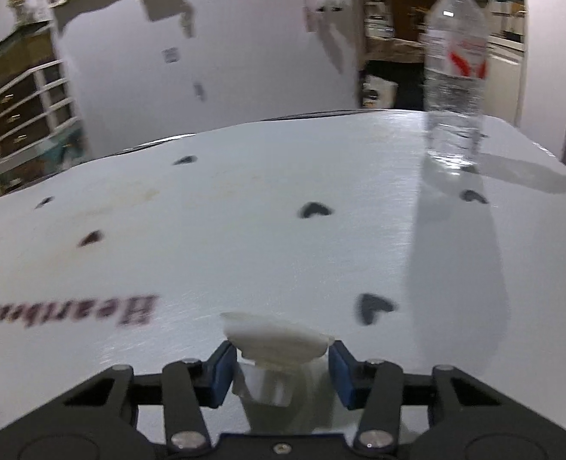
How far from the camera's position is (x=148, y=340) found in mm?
186

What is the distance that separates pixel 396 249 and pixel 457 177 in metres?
0.148

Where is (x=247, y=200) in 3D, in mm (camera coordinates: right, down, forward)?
(-34, -29, 307)

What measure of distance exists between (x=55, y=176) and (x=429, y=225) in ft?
2.056

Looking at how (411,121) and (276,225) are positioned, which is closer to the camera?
(276,225)

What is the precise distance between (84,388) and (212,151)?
0.391 meters

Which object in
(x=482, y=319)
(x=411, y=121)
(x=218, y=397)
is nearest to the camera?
(x=218, y=397)

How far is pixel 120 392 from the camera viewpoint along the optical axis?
6.9cm

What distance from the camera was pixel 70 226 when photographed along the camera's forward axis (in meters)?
0.329

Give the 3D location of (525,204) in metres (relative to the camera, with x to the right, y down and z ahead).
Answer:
(0.244, -0.034, 0.255)

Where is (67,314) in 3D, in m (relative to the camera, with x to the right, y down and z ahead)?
(-0.177, 0.064, 0.212)

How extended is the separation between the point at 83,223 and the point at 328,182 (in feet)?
0.931

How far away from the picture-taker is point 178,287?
22.2 cm

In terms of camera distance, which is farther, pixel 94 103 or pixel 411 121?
pixel 94 103

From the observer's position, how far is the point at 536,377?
125 mm

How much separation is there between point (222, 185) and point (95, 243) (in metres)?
0.148

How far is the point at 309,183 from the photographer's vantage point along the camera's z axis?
316mm

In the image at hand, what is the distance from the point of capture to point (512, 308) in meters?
0.167

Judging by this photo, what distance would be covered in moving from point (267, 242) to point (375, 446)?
0.678ft

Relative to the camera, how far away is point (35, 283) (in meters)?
0.252

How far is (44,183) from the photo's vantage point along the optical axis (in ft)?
1.608

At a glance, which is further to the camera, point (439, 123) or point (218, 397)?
point (439, 123)

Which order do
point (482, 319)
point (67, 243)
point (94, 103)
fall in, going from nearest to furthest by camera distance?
point (482, 319) < point (67, 243) < point (94, 103)
